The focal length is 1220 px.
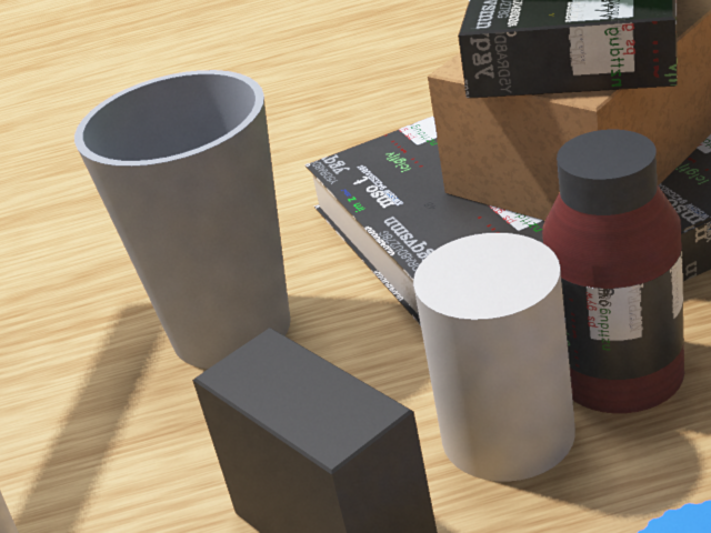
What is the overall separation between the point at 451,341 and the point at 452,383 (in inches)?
0.70

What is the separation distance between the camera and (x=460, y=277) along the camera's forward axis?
376 mm

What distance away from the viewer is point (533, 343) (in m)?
0.366

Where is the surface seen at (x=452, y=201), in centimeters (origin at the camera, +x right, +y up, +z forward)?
(3.9, 2.6, 49.5)

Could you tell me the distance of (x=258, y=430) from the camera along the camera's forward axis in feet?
1.146

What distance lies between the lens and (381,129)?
604mm

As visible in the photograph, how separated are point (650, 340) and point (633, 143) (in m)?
0.064

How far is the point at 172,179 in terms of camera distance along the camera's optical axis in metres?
0.409

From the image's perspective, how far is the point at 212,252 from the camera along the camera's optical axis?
43.2 cm

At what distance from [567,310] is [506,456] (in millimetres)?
51

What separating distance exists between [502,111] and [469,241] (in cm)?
8.2

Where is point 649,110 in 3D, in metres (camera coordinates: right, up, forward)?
(0.109, 0.058, 0.455)

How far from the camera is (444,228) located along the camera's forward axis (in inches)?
18.88

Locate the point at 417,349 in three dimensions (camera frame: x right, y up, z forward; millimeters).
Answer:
(23, -31, 458)

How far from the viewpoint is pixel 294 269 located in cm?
51.6

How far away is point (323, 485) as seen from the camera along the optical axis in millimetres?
334
